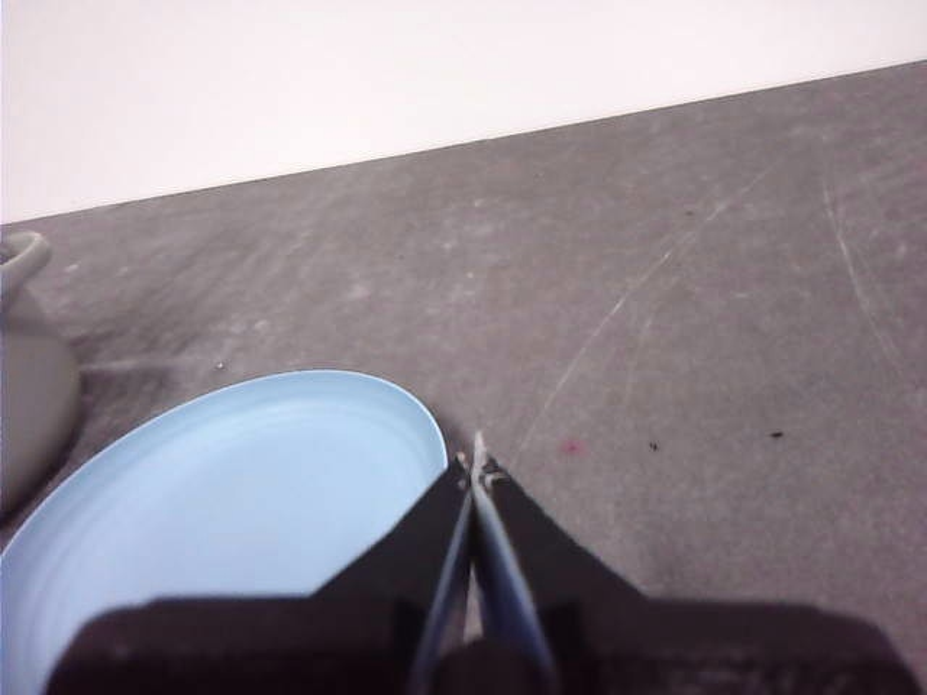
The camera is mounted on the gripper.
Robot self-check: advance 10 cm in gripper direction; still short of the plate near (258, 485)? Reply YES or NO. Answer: YES
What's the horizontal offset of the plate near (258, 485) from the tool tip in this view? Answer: Roughly 10.7 cm left for the plate near (258, 485).
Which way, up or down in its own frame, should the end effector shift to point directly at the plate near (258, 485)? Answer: Go down.
